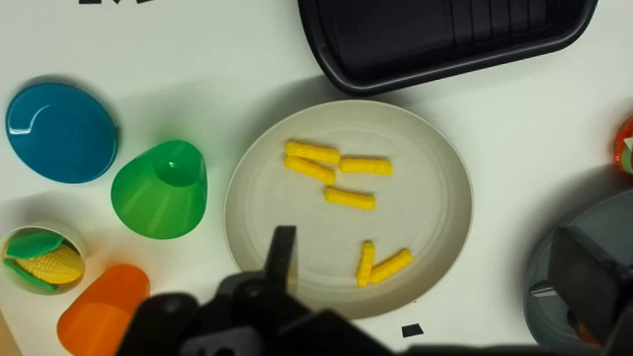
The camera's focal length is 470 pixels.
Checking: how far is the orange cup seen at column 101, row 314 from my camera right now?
around 44.8 cm

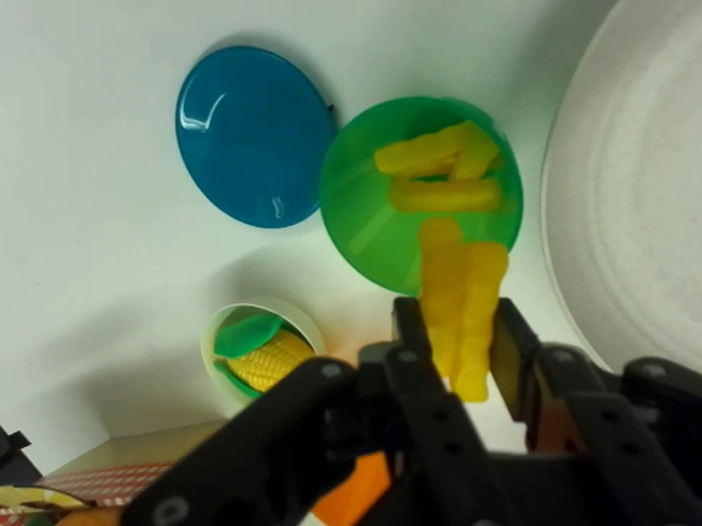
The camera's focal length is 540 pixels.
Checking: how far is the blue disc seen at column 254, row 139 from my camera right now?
around 28.5 cm

